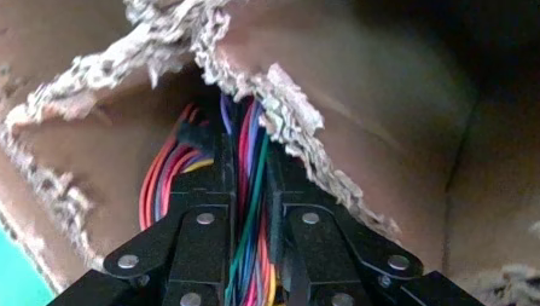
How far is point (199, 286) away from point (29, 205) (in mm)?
115

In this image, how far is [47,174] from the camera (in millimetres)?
188

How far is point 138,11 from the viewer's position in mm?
149

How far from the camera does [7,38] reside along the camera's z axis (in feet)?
0.680

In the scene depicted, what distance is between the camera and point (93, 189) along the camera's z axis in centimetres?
19.6

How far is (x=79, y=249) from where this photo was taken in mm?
185

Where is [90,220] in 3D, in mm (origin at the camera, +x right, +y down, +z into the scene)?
(-67, 25, 189)

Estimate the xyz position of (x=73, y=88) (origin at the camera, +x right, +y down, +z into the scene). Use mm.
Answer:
(-66, -22, 171)

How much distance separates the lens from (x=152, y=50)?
156mm

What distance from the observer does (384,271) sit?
0.357 feet

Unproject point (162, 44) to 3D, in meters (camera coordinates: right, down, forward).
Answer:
(-0.032, -0.033, 0.155)

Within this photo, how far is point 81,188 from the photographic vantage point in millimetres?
193

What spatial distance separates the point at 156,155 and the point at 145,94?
3.2cm

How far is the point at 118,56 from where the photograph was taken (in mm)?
156

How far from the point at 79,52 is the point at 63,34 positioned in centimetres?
1.1
